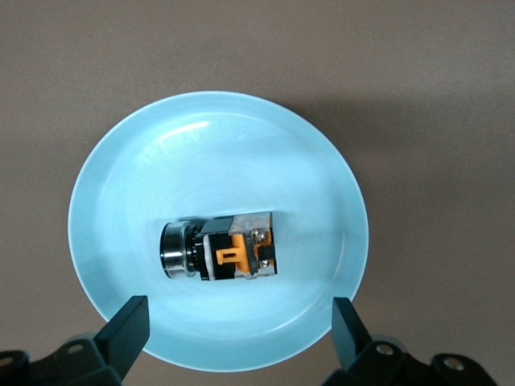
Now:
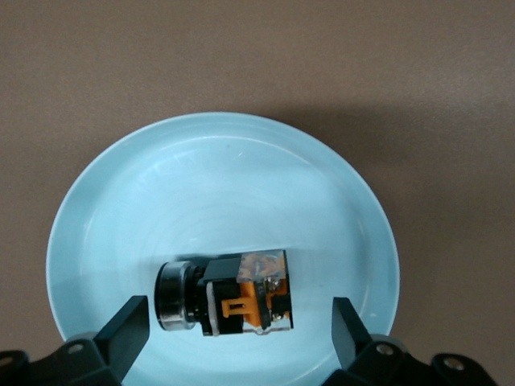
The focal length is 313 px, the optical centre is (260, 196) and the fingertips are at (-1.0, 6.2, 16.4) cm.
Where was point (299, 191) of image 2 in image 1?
[284, 162]
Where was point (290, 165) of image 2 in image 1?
[276, 138]
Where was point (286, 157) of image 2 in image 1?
[273, 131]
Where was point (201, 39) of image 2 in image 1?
[196, 28]
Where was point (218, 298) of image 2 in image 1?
[213, 248]
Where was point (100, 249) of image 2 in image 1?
[112, 214]
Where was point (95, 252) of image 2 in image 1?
[108, 217]
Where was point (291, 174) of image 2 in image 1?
[278, 146]
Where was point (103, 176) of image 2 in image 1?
[114, 149]
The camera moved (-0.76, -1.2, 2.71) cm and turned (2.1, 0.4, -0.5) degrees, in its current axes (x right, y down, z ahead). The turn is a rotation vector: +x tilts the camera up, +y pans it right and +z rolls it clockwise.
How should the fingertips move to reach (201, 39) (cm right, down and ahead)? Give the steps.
Match in image 1: (196, 28)
Lens distortion: small
Without the rotation = (196, 28) rotated by (-2.1, -0.4, 0.5) degrees = (196, 42)
Shift in x = 196 − 201 = -5 px, too small to triangulate
Estimated depth ≈ 15.6 cm
Right of the camera = (x − centre x) × depth ÷ focal length = (201 − 260) × 15.6 ÷ 313 = -2.9 cm
Down from the camera = (y − centre y) × depth ÷ focal length = (39 − 196) × 15.6 ÷ 313 = -7.8 cm
From the fingertips = (right, down, depth) − fingertips = (-2.9, -7.8, 15.6) − (-1.0, 6.2, 16.4) = (-1.9, -14.0, -0.8) cm
Between the fingers? no
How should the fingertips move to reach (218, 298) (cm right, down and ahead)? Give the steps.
Match in image 1: (213, 248)
Lens distortion: small
Without the rotation = (213, 248) rotated by (-2.1, -0.4, 0.5) degrees = (210, 260)
Shift in y = 260 − 298 = -38 px
Pixels from centre = 260 − 196 = 64 px
Depth = (focal length × move down − pixels from centre × move ahead) ÷ shift = (313 × (-1.2) − 64 × 2.71) ÷ (-38) = (-375.6 − 173.44) ÷ (-38) = -549.04 ÷ (-38) = 14.4 cm
Right of the camera = (x − centre x) × depth ÷ focal length = (218 − 260) × 14.4 ÷ 313 = -1.9 cm
Down from the camera = (y − centre y) × depth ÷ focal length = (298 − 196) × 14.4 ÷ 313 = 4.7 cm
From the fingertips = (right, down, depth) − fingertips = (-1.9, 4.7, 14.4) − (-1.0, 6.2, 16.4) = (-0.9, -1.5, -2.0) cm
Between the fingers? maybe
